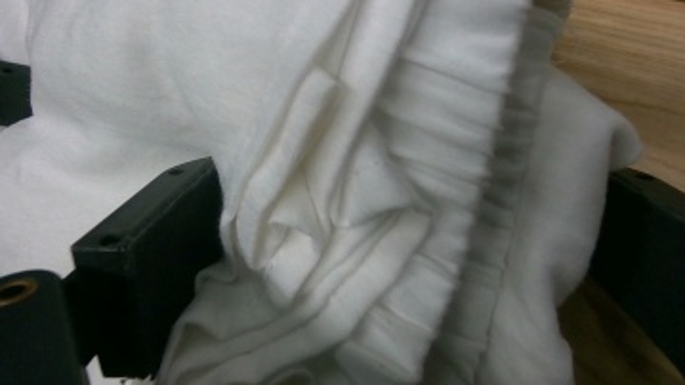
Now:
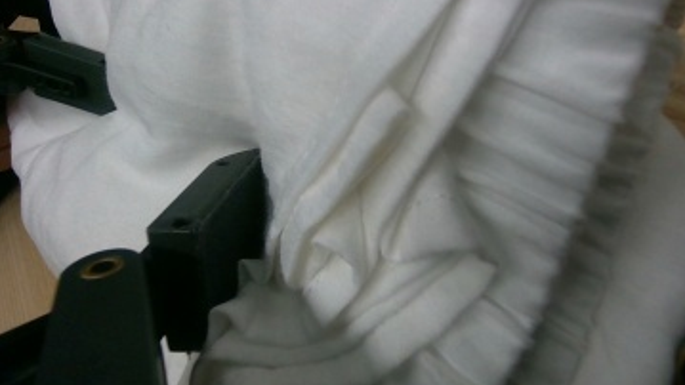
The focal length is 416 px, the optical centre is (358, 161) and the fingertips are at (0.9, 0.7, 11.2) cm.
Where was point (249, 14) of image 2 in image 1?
[176, 9]
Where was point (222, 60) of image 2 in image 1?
[147, 57]
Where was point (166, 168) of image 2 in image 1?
[100, 171]
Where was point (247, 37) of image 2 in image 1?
[174, 32]
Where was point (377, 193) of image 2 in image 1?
[319, 170]
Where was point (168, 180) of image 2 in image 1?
[103, 183]
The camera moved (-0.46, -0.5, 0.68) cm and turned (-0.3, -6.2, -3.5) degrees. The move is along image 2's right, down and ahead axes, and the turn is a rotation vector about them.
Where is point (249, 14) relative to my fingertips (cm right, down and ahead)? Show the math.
Match in image 1: (176, 9)
Lens distortion: small
Corrected for the turn = (176, 9) rotated by (0.3, 6.2, 3.5) degrees = (236, 3)
Parallax in x = 236 − 249 = -13 px
Pixels from centre = 236 − 358 = -122 px
Depth = (focal length × move right − pixels from centre × move ahead) / parallax = (416 × (-0.46) − (-122) × 0.68) / (-13) = (-191.36 − (-82.96)) / (-13) = -108.4 / (-13) = 8.3 cm
Right of the camera = (x − centre x) × depth / focal length = (249 − 358) × 8.3 / 416 = -2.2 cm
Down from the camera = (y − centre y) × depth / focal length = (14 − 161) × 8.3 / 416 = -2.9 cm
Offset = (right, down, depth) − fingertips = (-2.2, -2.9, 8.3) − (0.9, 0.7, 11.2) = (-3.1, -3.6, -2.9) cm
If I closed now, would that point be between the fingertips? no
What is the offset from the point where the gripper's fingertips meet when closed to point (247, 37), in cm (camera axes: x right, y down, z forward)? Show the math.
Match in image 1: (174, 32)
Lens distortion: small
Corrected for the turn = (174, 32) rotated by (0.3, 6.2, 3.5) degrees = (233, 25)
Parallax in x = 233 − 247 = -14 px
Pixels from centre = 233 − 358 = -125 px
Depth = (focal length × move right − pixels from centre × move ahead) / parallax = (416 × (-0.46) − (-125) × 0.68) / (-14) = (-191.36 − (-85)) / (-14) = -106.36 / (-14) = 7.6 cm
Right of the camera = (x − centre x) × depth / focal length = (247 − 358) × 7.6 / 416 = -2.0 cm
Down from the camera = (y − centre y) × depth / focal length = (37 − 161) × 7.6 / 416 = -2.3 cm
Offset = (right, down, depth) − fingertips = (-2.0, -2.3, 7.6) − (0.9, 0.7, 11.2) = (-2.9, -3.0, -3.6) cm
If I closed now, would that point be between the fingertips? no
